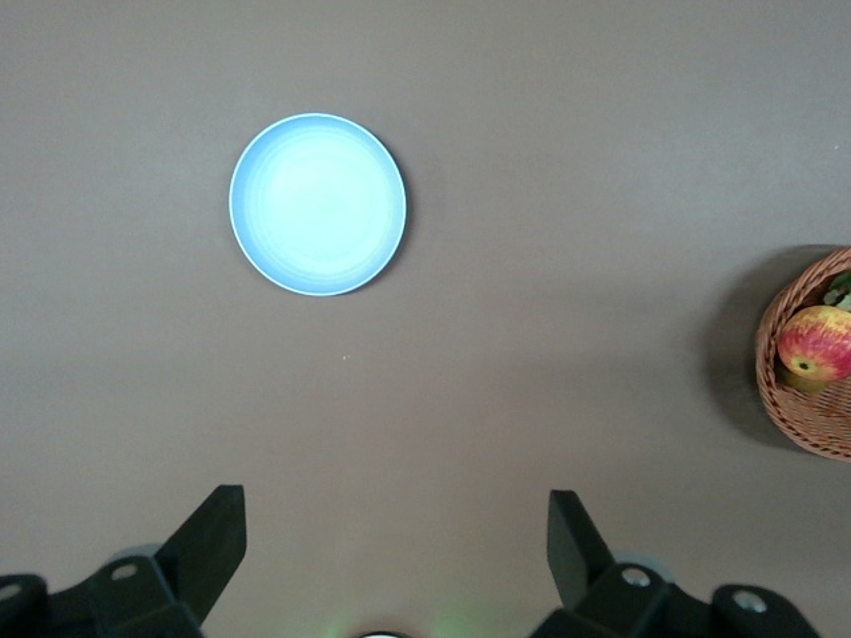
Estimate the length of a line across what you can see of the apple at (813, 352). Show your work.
Physical size ≈ 7.4 cm
Endpoints: (813, 306), (813, 380)
Size in pixels = 380 - 306 = 74 px
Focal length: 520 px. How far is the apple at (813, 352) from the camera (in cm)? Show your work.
Distance from the camera = focal length * physical size / size in pixels = 520 * 7.4 / 74 = 52.0 cm
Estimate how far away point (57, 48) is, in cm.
57.3
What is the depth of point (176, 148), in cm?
58.8
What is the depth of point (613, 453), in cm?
63.9
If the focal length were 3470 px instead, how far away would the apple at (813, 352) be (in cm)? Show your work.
Distance from the camera = focal length * physical size / size in pixels = 3470 * 7.4 / 74 = 347.0 cm
